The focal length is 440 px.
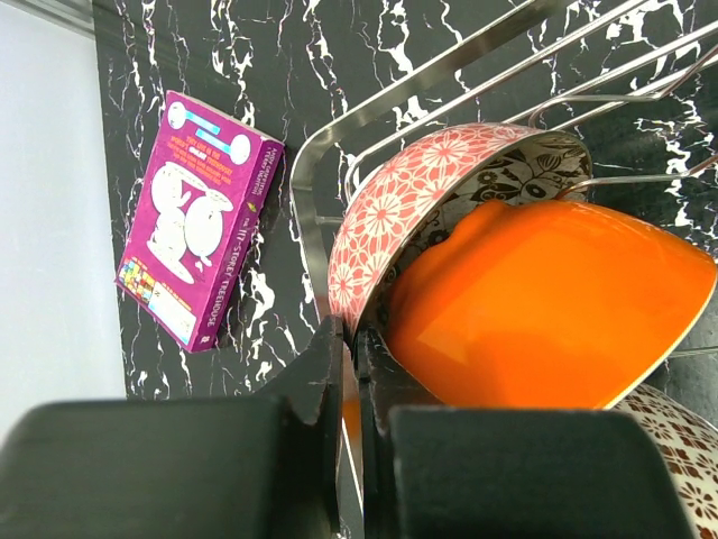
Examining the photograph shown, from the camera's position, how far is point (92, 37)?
0.537m

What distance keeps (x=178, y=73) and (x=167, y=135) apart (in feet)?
0.276

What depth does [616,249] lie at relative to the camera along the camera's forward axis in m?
0.118

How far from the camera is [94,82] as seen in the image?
533 mm

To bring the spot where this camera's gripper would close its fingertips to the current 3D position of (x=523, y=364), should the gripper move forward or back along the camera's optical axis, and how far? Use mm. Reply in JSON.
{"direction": "back", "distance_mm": 37}

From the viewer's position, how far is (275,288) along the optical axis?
35.6 centimetres

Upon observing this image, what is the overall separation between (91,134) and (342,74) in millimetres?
376

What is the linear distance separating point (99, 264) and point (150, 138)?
0.162 metres

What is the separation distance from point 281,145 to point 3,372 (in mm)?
351

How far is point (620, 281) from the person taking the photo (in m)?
0.113

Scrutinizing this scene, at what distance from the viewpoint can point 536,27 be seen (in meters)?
0.242

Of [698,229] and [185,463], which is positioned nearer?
[185,463]

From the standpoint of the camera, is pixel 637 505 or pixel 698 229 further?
pixel 698 229

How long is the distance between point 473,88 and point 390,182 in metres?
0.159

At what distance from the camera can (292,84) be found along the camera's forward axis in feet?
1.136

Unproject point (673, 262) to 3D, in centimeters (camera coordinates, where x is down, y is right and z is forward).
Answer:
(-0.3, 8.3, 11.5)

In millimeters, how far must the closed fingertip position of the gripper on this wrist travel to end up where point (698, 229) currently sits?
172

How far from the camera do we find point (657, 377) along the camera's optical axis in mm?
210

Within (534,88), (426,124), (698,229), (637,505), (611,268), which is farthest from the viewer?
(426,124)

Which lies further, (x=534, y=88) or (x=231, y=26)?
(x=231, y=26)

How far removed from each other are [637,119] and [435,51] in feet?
0.416

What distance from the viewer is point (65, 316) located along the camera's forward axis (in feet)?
1.540

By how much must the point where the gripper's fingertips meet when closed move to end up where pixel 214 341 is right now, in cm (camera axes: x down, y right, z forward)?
(4.3, -13.1, 24.9)

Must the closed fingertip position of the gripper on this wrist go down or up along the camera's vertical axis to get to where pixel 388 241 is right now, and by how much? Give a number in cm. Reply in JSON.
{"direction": "up", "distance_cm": 2.8}

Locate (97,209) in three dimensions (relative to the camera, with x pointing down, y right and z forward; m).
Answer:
(-0.076, -0.312, 0.514)

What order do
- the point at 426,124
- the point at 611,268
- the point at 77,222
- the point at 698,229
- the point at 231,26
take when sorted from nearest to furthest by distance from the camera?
the point at 611,268 < the point at 698,229 < the point at 426,124 < the point at 231,26 < the point at 77,222

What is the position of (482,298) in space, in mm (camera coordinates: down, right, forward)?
(7, 34, 123)
